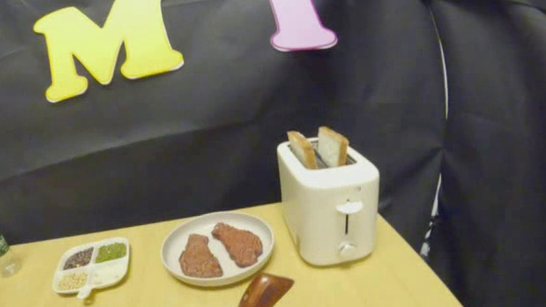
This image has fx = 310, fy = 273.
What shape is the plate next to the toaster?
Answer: Round
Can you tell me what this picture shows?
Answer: A light wooden table in front of a black backdrop with colorful letters holds a white toaster with two slices of bread, a plate with two pieces of what looks like meat, and a divided dish of what look like seasonings.
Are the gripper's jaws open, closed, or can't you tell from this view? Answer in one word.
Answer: Unclear
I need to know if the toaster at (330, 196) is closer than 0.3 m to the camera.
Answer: no
